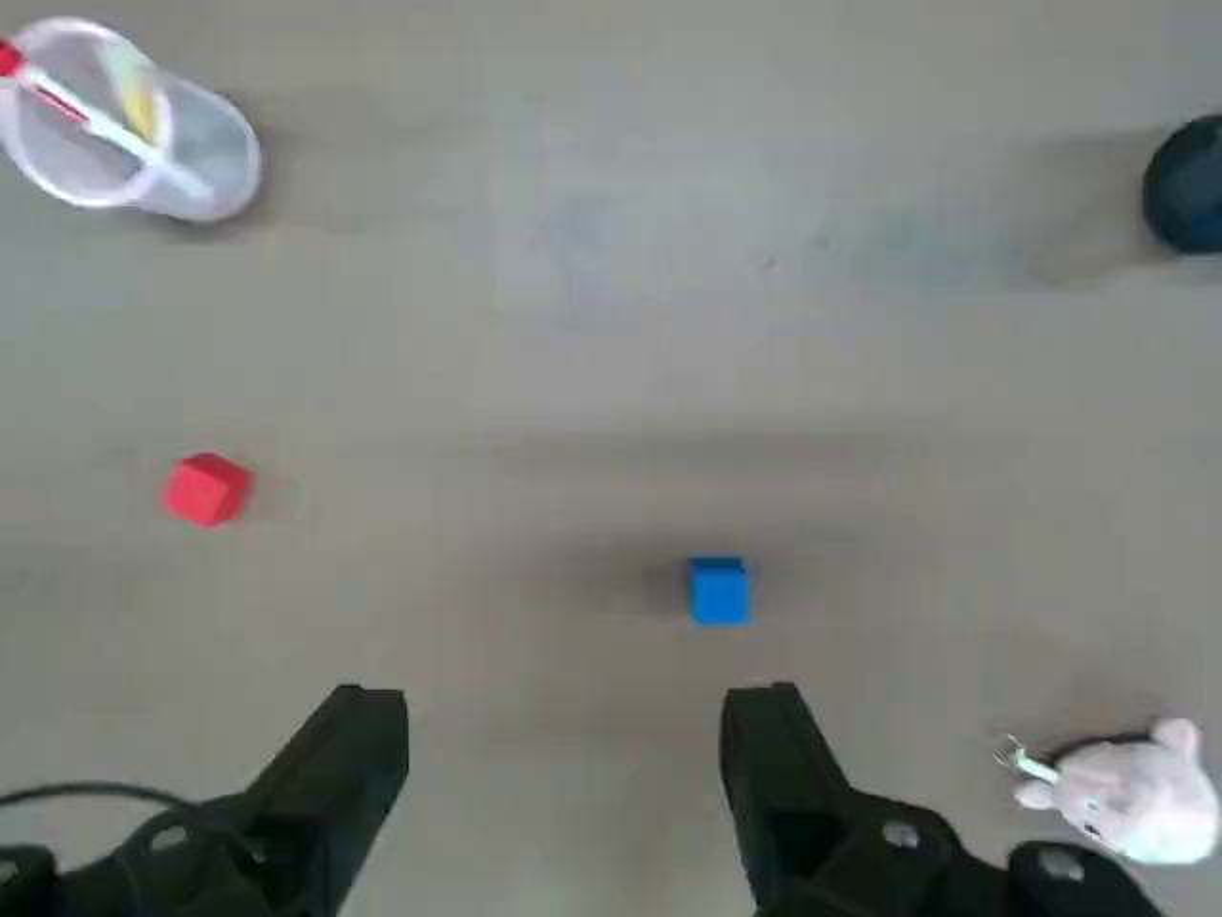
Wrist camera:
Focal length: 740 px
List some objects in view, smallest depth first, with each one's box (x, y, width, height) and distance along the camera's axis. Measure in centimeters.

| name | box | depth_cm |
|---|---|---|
| red and white pen | [0, 38, 214, 163] | 39.3 |
| white plastic cup | [0, 17, 263, 207] | 41.8 |
| blue cube | [687, 556, 61, 71] | 47.6 |
| pink plush keychain | [997, 718, 223, 147] | 47.7 |
| red cube | [164, 453, 88, 74] | 47.7 |

